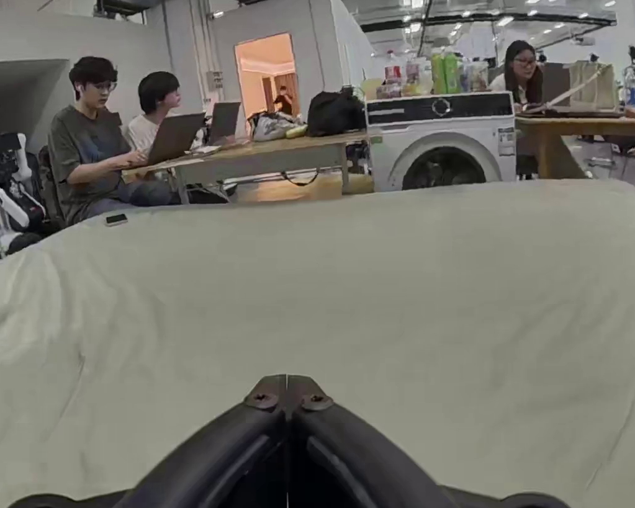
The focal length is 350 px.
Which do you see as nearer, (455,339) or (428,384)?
(428,384)

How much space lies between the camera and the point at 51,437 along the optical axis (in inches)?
10.65

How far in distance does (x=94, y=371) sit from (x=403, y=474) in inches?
17.42

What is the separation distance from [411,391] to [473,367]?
0.238ft

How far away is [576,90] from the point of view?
42.00 inches

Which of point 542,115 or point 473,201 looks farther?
point 542,115

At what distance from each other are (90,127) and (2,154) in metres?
1.816

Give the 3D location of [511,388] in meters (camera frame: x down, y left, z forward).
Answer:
(0.132, -0.188, 0.297)

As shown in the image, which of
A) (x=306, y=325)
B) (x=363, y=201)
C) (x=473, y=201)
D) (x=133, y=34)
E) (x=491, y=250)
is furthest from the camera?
(x=133, y=34)

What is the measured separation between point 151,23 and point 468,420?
23.774 ft

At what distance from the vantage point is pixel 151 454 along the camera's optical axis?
26.9cm

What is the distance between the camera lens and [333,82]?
582.6cm

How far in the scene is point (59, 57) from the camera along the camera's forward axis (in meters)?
3.551

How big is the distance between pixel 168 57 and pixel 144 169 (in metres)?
5.634

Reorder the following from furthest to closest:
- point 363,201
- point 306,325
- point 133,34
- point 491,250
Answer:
point 133,34
point 363,201
point 491,250
point 306,325

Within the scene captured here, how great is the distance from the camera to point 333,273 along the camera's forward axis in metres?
0.590

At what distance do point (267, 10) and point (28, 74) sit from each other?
4241mm

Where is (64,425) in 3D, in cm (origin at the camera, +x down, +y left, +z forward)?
(19.5, 26.7, 28.8)

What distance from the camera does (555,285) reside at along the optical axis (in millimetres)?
443

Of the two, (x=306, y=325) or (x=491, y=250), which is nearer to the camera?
(x=306, y=325)

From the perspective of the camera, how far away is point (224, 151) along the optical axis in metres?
1.329

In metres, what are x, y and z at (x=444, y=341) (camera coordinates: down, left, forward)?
(0.102, -0.146, 0.386)

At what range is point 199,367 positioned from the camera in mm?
388
